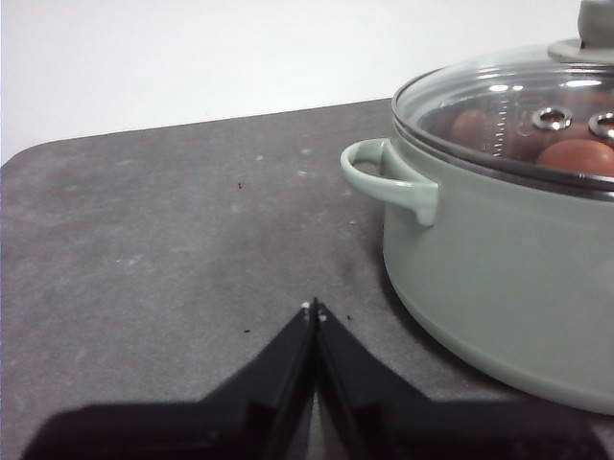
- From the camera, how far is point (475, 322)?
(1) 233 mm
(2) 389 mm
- 1
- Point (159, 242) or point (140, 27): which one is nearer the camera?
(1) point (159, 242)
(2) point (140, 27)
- 1
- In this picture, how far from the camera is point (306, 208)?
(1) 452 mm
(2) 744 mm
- 1
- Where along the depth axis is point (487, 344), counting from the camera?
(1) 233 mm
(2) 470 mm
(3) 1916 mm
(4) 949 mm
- 1
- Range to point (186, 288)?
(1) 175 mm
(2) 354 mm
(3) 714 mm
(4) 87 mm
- 2
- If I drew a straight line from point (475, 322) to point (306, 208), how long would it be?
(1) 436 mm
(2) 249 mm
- 2
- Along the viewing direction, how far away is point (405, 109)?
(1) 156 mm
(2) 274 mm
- 2
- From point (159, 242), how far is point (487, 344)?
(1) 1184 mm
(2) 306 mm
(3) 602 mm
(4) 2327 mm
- 2
